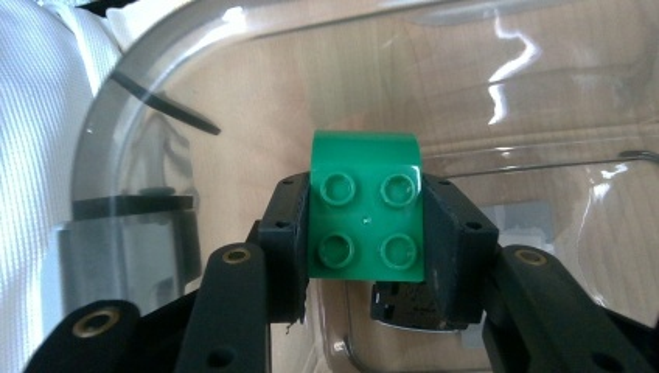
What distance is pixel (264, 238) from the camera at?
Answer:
7.5 centimetres.
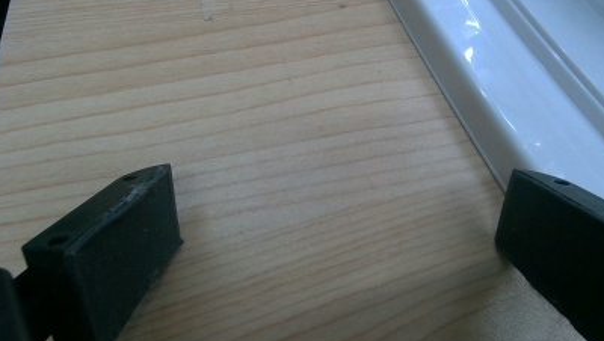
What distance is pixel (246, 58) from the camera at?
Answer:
12.6 centimetres.
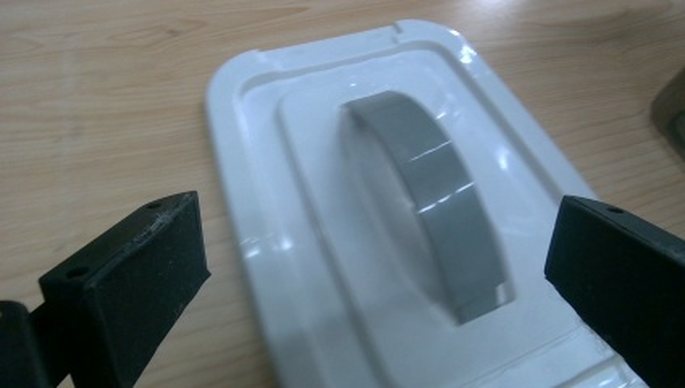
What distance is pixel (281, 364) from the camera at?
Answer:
14.2 centimetres.
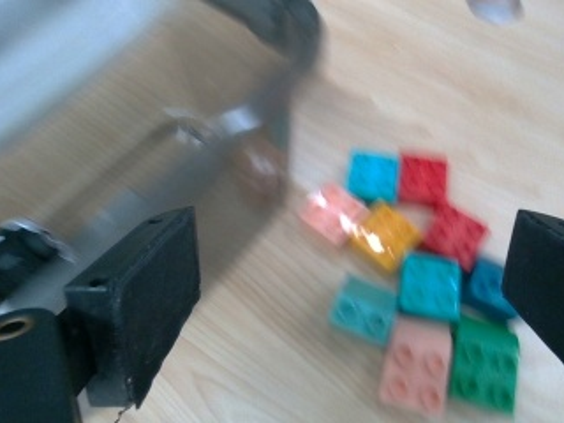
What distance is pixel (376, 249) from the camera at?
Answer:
22.2 centimetres.
